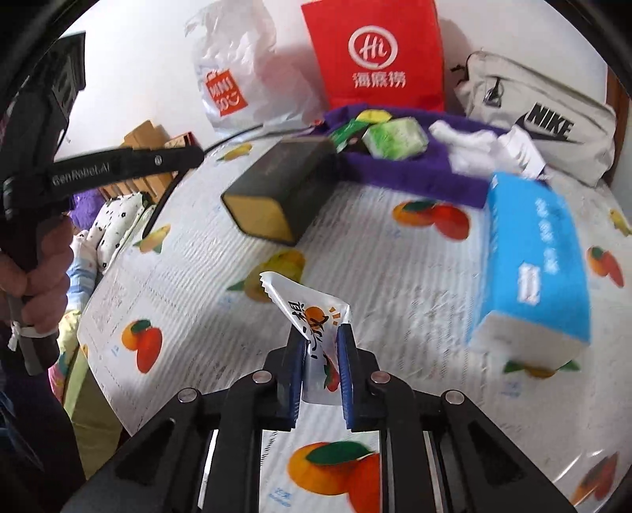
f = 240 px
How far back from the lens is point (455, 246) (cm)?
20.3 cm

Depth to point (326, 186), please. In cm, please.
25.8 cm

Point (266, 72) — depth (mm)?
320 mm

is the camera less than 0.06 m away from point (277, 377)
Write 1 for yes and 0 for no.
0

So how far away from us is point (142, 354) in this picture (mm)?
198 mm

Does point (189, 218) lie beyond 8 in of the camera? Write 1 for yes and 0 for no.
1

